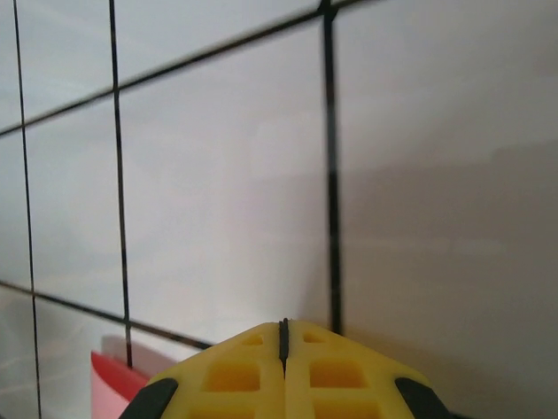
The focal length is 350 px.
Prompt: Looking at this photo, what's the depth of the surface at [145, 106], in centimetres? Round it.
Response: 14

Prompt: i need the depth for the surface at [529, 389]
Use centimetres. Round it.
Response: 7

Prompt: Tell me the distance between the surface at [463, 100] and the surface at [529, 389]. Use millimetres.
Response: 60

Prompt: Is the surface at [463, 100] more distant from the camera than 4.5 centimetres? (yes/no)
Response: Yes.

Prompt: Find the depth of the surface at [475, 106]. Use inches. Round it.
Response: 3

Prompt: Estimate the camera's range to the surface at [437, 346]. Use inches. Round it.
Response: 3

